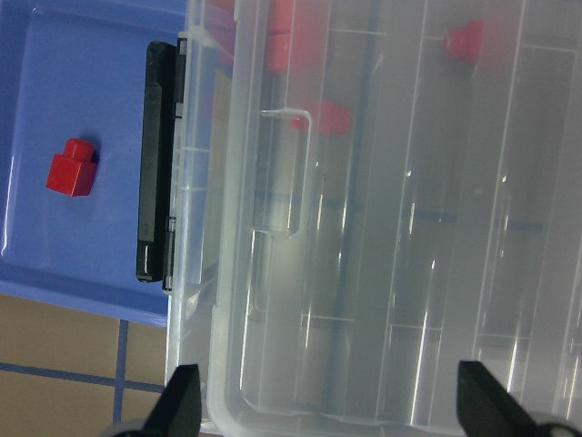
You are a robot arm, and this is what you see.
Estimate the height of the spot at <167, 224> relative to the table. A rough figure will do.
16 cm
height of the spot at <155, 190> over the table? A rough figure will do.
15 cm
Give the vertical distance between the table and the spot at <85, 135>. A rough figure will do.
0 cm
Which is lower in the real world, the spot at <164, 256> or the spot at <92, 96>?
the spot at <92, 96>
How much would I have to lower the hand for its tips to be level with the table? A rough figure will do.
30 cm
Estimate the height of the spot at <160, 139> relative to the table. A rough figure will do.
15 cm
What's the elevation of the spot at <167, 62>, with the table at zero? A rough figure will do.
15 cm
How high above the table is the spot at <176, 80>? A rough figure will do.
16 cm
